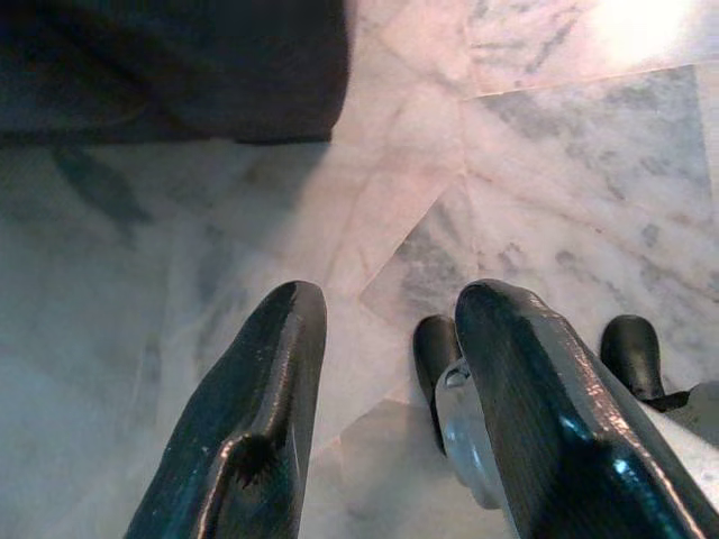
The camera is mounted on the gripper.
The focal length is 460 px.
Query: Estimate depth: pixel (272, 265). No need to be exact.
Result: 666 mm.
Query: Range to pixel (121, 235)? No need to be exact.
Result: 701 mm.
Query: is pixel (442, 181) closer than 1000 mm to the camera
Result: Yes.
